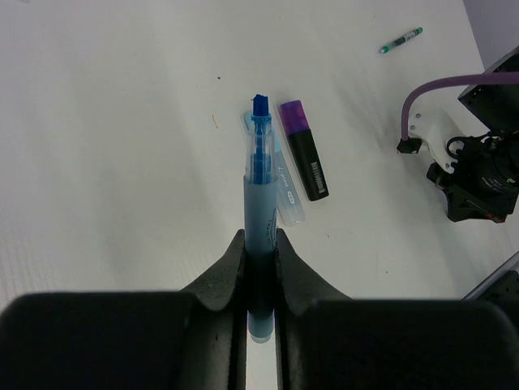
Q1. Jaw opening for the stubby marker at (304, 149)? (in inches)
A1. 1.0 inches

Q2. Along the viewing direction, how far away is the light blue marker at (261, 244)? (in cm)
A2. 11.3 centimetres

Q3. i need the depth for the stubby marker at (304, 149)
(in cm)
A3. 32.6 centimetres

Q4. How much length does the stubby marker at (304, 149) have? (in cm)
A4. 10.5 centimetres

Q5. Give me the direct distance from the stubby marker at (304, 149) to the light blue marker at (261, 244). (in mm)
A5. 226 millimetres

